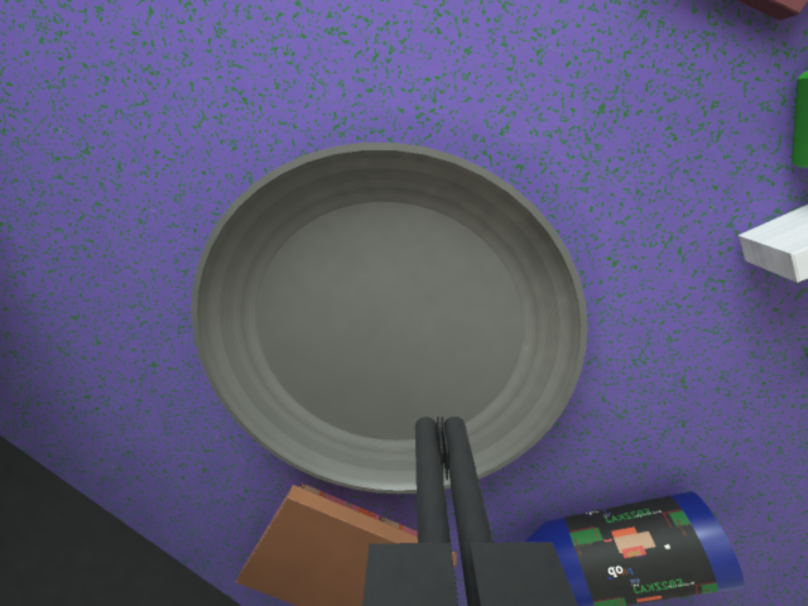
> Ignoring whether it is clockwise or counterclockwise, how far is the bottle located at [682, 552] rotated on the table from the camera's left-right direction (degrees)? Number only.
22
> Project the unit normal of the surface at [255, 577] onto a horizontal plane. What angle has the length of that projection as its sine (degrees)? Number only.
10
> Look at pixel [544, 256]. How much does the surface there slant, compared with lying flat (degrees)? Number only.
37
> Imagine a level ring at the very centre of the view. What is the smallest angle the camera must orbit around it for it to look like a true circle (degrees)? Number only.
24
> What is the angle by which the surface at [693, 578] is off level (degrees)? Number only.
15
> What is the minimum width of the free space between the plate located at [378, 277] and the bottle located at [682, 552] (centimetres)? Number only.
7.1
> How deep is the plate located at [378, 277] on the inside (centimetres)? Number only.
1.9
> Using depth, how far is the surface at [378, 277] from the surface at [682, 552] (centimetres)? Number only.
25.5
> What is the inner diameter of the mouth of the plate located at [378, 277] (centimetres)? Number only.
22.1
